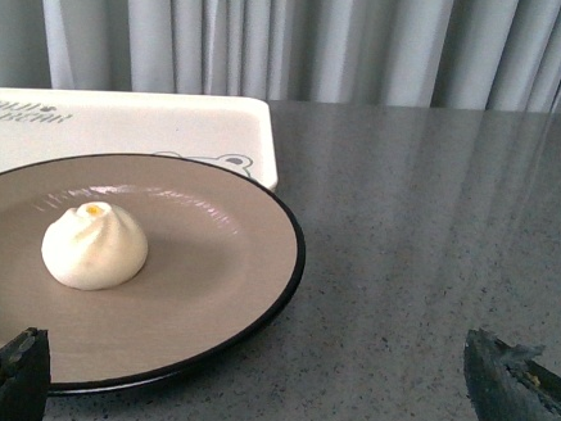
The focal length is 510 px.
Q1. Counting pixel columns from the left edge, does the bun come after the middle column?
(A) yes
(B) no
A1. (B)

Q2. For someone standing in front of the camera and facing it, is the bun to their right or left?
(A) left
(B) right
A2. (B)

